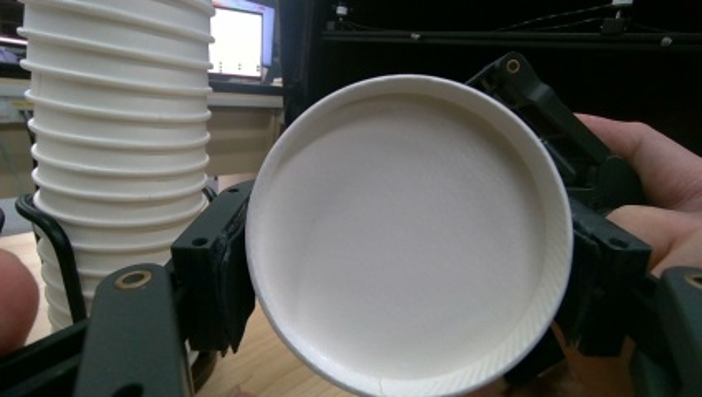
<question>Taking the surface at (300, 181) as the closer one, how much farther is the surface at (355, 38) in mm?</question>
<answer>1316 millimetres.</answer>
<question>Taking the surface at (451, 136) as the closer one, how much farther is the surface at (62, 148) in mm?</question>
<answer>80 millimetres.</answer>
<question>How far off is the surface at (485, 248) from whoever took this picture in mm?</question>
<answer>86 millimetres.</answer>
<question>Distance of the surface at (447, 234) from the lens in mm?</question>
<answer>87 millimetres.</answer>
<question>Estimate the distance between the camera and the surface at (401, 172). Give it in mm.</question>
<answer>89 millimetres.</answer>
